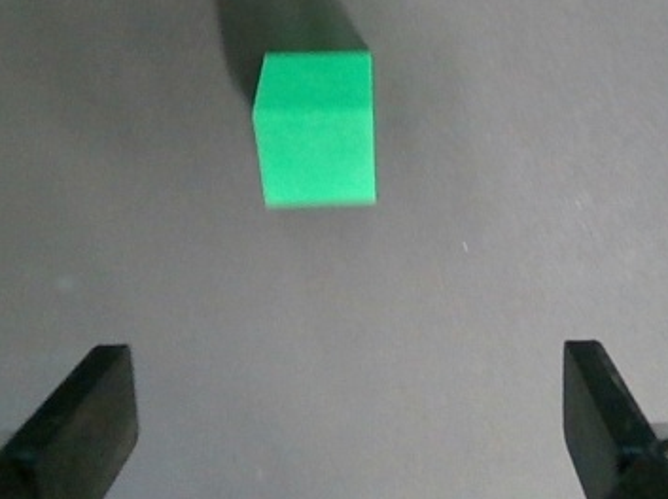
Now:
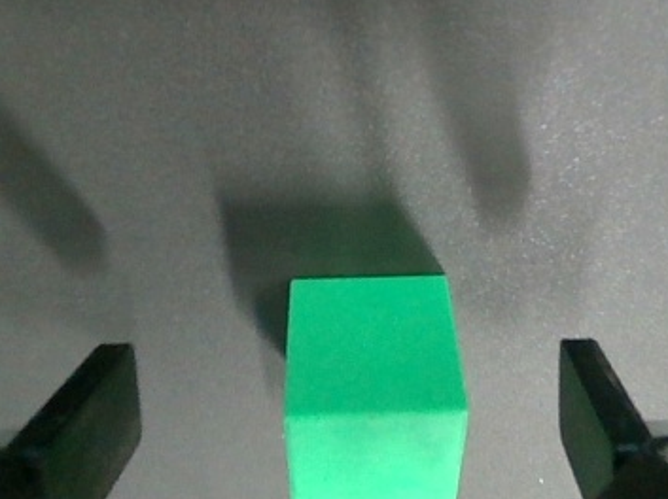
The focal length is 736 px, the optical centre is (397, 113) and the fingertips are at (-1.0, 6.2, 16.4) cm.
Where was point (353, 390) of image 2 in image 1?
[299, 99]
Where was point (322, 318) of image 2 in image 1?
[283, 70]
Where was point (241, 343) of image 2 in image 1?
[231, 104]
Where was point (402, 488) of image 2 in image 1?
[337, 183]
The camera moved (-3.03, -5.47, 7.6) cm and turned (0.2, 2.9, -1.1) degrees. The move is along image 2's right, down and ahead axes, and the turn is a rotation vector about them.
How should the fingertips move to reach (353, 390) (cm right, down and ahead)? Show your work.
Match in image 1: (299, 99)
Lens distortion: small
Without the rotation = (299, 99) rotated by (-0.2, -2.9, 1.1) degrees = (261, 99)
Shift in y = 99 − 390 = -291 px
Pixels from centre = 99 − 113 = -14 px
Depth = (focal length × move down − pixels from centre × move ahead) / shift = (736 × (-5.47) − (-14) × 7.6) / (-291) = (-4025.92 − (-106.4)) / (-291) = -3919.52 / (-291) = 13.5 cm
Right of the camera = (x − centre x) × depth / focal length = (353 − 397) × 13.5 / 736 = -0.8 cm
Down from the camera = (y − centre y) × depth / focal length = (390 − 113) × 13.5 / 736 = 5.1 cm
From the fingertips = (right, down, depth) − fingertips = (-0.8, 5.1, 13.5) − (-1.0, 6.2, 16.4) = (0.2, -1.1, -2.9) cm
If I closed now, would that point be between the fingertips? maybe
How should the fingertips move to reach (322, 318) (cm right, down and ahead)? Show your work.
Match in image 1: (283, 70)
Lens distortion: small
Without the rotation = (283, 70) rotated by (-0.2, -2.9, 1.1) degrees = (245, 70)
Shift in y = 70 − 318 = -248 px
Pixels from centre = 70 − 113 = -43 px
Depth = (focal length × move down − pixels from centre × move ahead) / shift = (736 × (-5.47) − (-43) × 7.6) / (-248) = (-4025.92 − (-326.8)) / (-248) = -3699.12 / (-248) = 14.9 cm
Right of the camera = (x − centre x) × depth / focal length = (322 − 397) × 14.9 / 736 = -1.5 cm
Down from the camera = (y − centre y) × depth / focal length = (318 − 113) × 14.9 / 736 = 4.2 cm
From the fingertips = (right, down, depth) − fingertips = (-1.5, 4.2, 14.9) − (-1.0, 6.2, 16.4) = (-0.5, -2.0, -1.5) cm
If I closed now, would that point be between the fingertips? no
